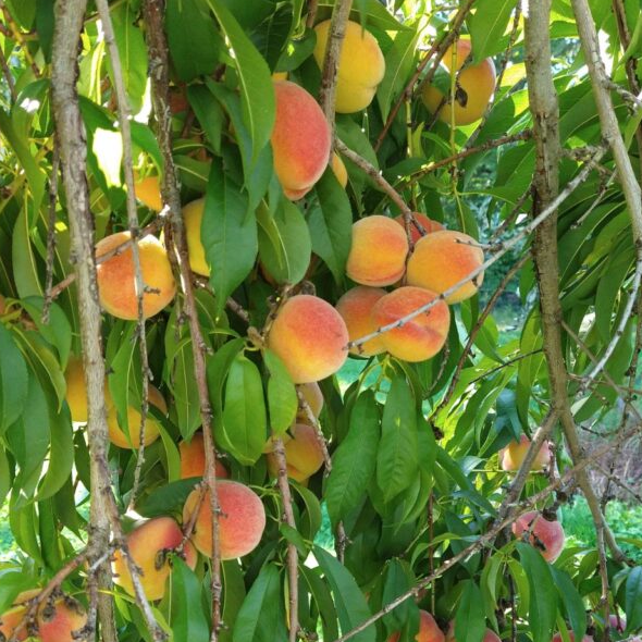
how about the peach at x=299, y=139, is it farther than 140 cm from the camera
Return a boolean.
false
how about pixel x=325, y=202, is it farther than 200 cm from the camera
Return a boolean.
false
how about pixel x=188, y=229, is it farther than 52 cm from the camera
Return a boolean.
true
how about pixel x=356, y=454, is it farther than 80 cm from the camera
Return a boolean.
true
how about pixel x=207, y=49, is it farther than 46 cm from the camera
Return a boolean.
true
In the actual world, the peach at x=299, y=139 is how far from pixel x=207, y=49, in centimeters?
7.4
